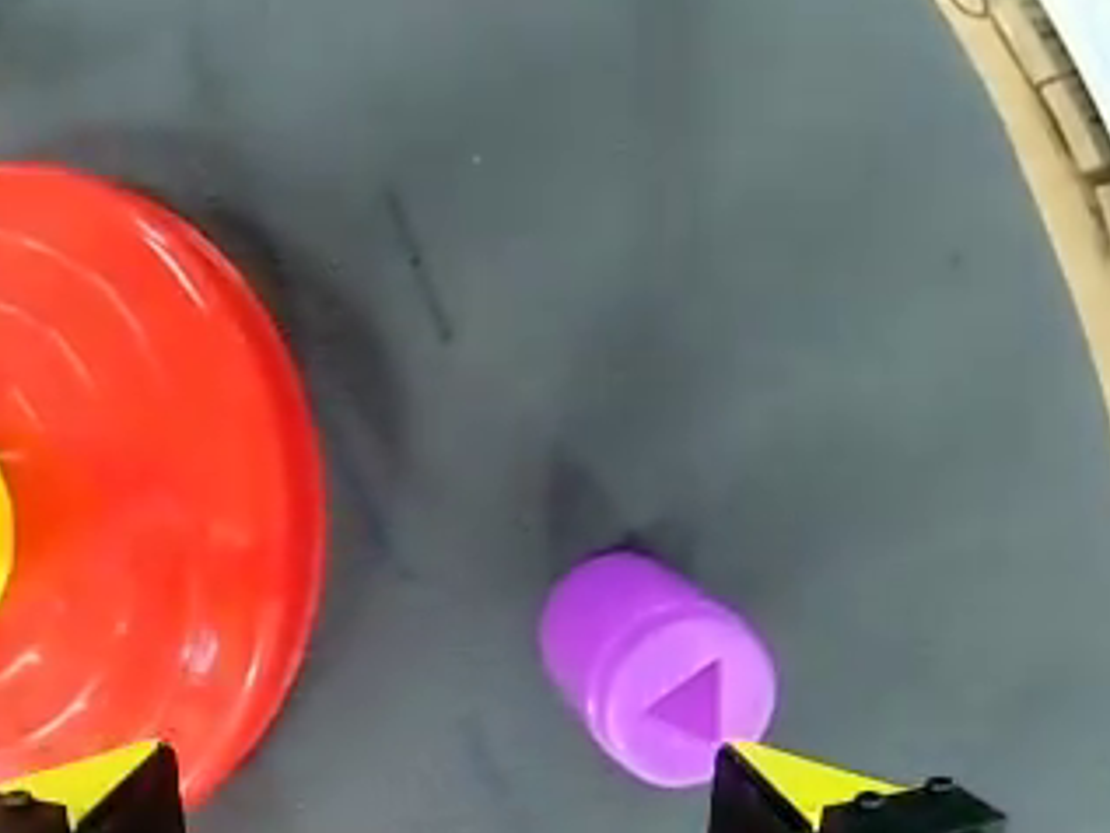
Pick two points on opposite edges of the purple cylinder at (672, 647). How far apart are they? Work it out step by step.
True size ~ 2.9 cm
Opposite edges: (592, 729), (718, 602)
Size in the image = sqrt((718 - 592)**2 + (729 - 602)**2) = 179 px
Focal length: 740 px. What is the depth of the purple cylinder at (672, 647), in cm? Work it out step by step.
Depth = focal length * true size / size in the image = 740 * 2.9 / 179 = 12.0 cm
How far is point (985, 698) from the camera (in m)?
0.17
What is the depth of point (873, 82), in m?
0.16
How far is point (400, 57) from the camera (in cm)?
15.5
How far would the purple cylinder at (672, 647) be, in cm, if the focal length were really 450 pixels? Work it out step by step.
Depth = focal length * true size / size in the image = 450 * 2.9 / 179 = 7.3 cm
